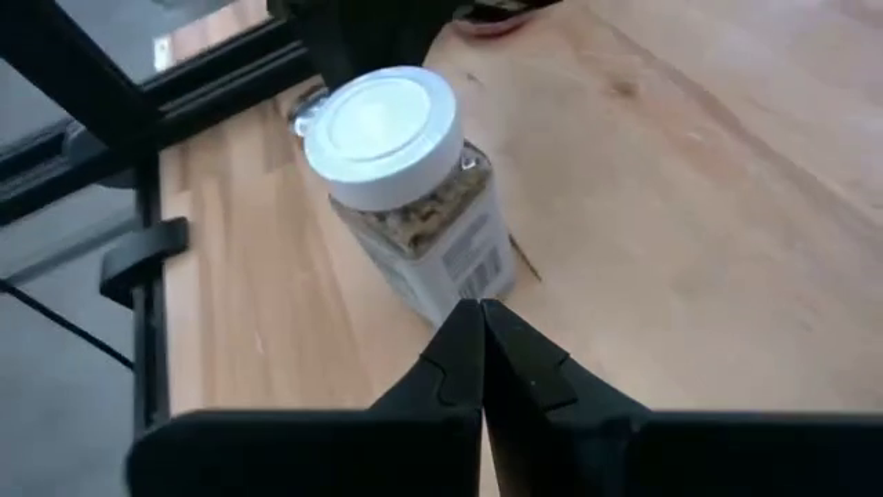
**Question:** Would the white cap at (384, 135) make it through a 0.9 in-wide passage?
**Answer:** no

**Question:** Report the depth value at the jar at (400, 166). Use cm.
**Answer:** 11.5

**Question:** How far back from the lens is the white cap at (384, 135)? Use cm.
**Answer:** 12.1

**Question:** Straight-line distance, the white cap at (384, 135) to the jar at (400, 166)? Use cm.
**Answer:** 1.2

